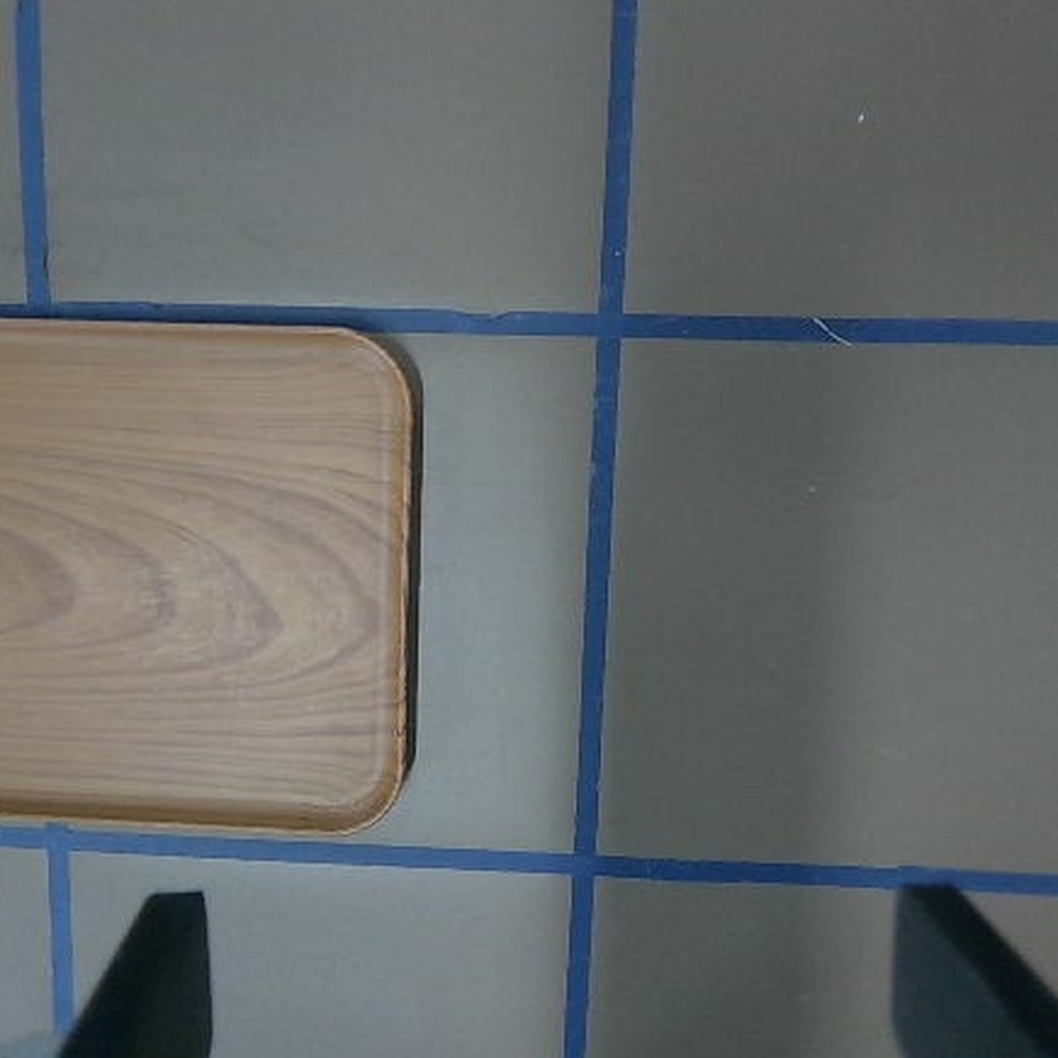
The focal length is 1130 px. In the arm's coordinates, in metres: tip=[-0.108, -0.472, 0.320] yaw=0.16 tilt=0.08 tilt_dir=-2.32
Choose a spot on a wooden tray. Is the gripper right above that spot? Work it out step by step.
Wooden tray: pixel (64, 567)
Spot straight below the gripper: (534, 528)
Gap right in the picture ≈ -0.207 m
Gap up in the picture ≈ -0.018 m
Picture right, in the arm's axes = (cos(yaw), sin(yaw)) = (cos(0.16), sin(0.16)) = (0.987, 0.159)
Picture up, in the arm's axes = (-sin(yaw), cos(yaw)) = (-0.159, 0.987)
Move = gap right × picture right + gap up × picture up = -0.207 × (0.987, 0.159) + (-0.018) × (-0.159, 0.987) = (-0.201, -0.051) m
New position = tip + move = (-0.108, -0.472) + (-0.201, -0.051) = (-0.309, -0.523) m
Length of the move = √((-0.201)² + (-0.051)²) = 0.207 m
Lined up (within 0.02 m)? 0.207 ≥ 0.02, so no
